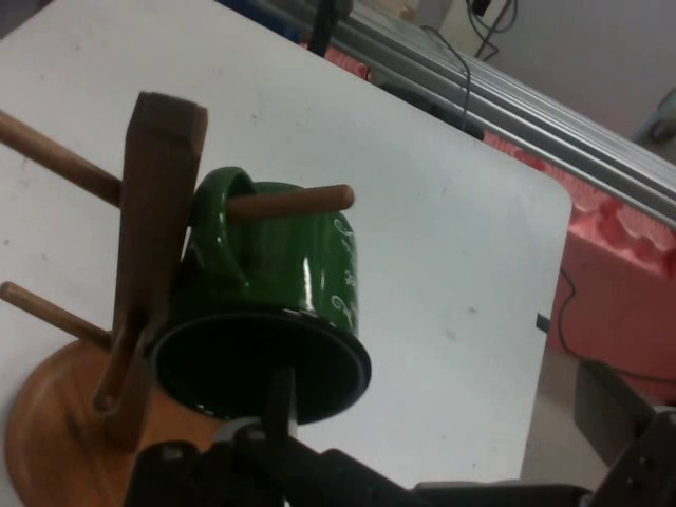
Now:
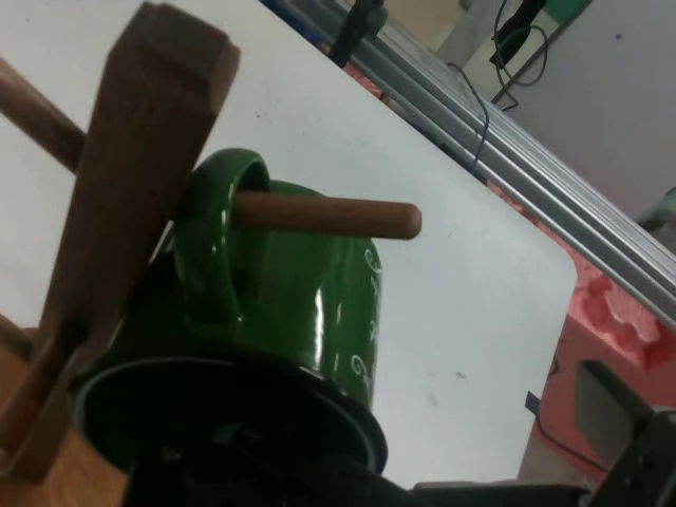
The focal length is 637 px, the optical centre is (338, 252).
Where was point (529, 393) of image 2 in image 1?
[539, 315]
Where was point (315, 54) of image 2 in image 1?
[296, 51]
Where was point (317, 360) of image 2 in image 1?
[308, 303]
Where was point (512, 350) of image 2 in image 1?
[518, 280]
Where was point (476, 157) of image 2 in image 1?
[465, 109]
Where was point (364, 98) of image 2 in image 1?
[347, 80]
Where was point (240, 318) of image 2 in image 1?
[247, 283]
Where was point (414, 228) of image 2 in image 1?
[347, 201]
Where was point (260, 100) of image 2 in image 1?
[253, 103]
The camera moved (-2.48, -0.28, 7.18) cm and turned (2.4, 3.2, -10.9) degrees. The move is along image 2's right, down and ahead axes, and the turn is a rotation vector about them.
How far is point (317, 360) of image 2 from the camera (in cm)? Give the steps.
Same point in image 1: (308, 303)
Lens distortion: small
Without the rotation = (308, 303) rotated by (-2.4, -3.2, 10.9) degrees = (260, 320)
Disparity in x = 260 - 317 = -57 px
Pixels from centre = 260 - 338 = -78 px
Depth = (focal length · move right - pixels from centre · move ahead) / disparity = (637 · (-2.48) - (-78) · 7.18) / (-57) = (-1579.76 - (-560.04)) / (-57) = -1019.72 / (-57) = 17.9 cm
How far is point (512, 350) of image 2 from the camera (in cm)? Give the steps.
Same point in image 1: (518, 280)
Lens distortion: small
Without the rotation = (518, 280) rotated by (-2.4, -3.2, 10.9) degrees = (470, 336)
Disparity in x = 470 - 512 = -42 px
Pixels from centre = 470 - 338 = 132 px
Depth = (focal length · move right - pixels from centre · move ahead) / disparity = (637 · (-2.48) - 132 · 7.18) / (-42) = (-1579.76 - 947.76) / (-42) = -2527.52 / (-42) = 60.2 cm
